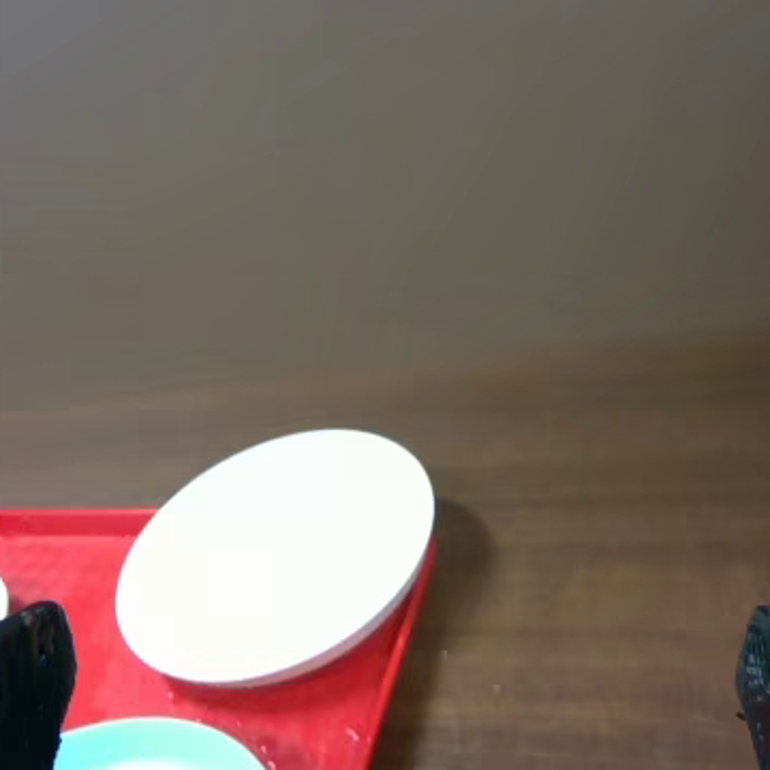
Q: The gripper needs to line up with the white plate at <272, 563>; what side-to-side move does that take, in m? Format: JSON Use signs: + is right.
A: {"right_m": -0.081}
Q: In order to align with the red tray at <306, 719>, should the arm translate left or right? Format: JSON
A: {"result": "left"}
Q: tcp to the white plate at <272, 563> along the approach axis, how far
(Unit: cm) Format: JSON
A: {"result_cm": 25.7}
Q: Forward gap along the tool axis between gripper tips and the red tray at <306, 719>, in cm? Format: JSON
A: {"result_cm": 14.7}
